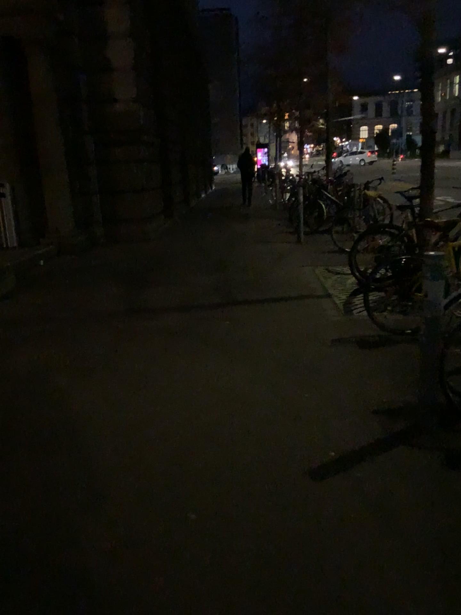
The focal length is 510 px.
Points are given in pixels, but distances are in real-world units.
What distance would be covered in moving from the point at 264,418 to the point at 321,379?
66cm

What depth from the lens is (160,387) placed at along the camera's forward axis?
331cm

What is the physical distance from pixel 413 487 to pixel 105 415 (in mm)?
1696

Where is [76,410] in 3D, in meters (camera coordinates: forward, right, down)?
(3.03, -0.91, 0.65)

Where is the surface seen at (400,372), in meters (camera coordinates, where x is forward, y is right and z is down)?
(3.50, 1.18, 0.49)

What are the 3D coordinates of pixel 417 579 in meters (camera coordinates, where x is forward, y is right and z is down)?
(1.78, 0.66, 0.97)

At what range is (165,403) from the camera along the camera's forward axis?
308 cm

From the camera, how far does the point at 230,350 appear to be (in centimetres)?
389

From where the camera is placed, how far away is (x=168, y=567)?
1.85 m

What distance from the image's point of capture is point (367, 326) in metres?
4.43

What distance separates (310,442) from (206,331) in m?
1.83

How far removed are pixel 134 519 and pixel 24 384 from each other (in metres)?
1.66

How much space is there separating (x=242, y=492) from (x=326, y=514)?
0.38 m

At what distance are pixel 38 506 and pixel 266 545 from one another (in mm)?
995

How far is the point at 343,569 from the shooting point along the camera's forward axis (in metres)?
1.82

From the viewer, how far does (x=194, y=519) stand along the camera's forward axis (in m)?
2.09

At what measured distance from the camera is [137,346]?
13.2 ft

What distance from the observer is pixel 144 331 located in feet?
14.2
